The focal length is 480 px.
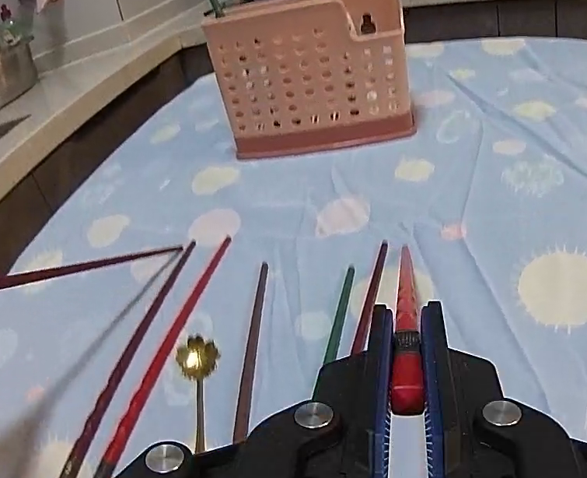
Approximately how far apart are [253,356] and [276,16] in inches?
11.11

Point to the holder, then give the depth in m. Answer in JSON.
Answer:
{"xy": [312, 84], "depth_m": 0.429}

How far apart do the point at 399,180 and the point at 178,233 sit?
194mm

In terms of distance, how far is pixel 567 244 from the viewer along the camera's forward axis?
279 millimetres

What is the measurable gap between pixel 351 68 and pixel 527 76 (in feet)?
0.790

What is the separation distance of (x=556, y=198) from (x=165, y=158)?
419 millimetres

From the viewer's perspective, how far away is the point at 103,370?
304mm

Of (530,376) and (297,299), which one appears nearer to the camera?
(530,376)

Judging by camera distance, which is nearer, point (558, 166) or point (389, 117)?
point (558, 166)

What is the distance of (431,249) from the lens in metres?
0.313

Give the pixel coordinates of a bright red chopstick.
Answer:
(406, 302)

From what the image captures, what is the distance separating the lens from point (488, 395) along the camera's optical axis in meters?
0.078

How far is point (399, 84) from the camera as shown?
16.64 inches

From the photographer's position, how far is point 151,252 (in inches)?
15.71

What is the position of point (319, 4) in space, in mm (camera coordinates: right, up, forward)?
(15, 198, 378)

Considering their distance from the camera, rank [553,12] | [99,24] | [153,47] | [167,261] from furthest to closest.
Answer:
[99,24] → [153,47] → [553,12] → [167,261]

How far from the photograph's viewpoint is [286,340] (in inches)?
11.31

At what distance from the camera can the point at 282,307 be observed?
0.309 meters

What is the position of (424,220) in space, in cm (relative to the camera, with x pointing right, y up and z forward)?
(9.4, 1.3, 33.8)
